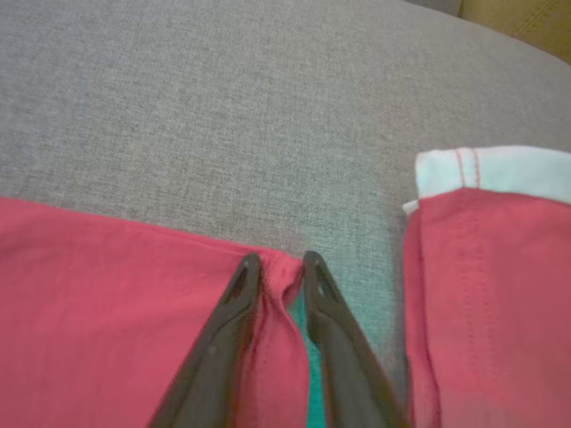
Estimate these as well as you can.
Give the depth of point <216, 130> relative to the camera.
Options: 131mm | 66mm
131mm
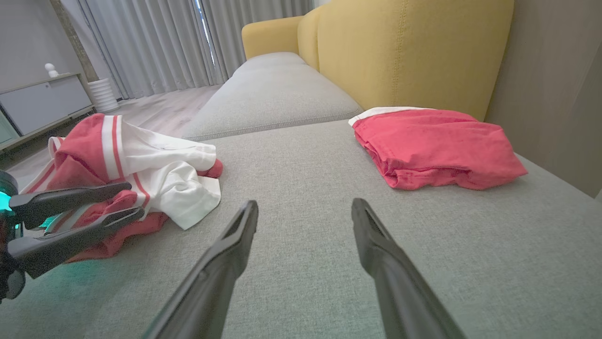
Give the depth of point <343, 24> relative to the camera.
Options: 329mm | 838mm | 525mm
838mm
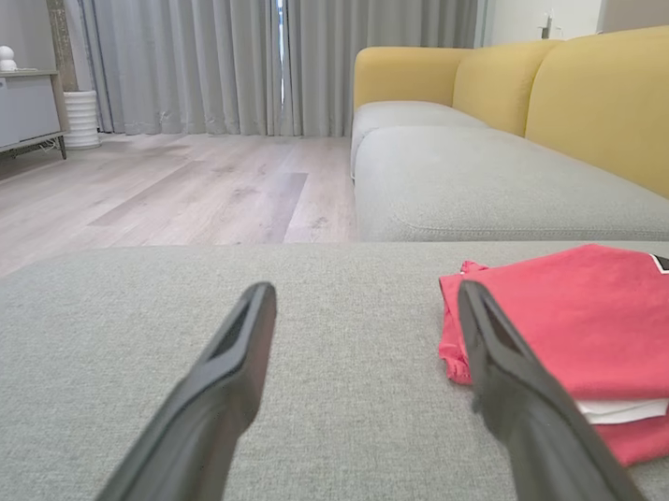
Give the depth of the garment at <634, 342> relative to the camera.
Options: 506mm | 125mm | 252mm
252mm
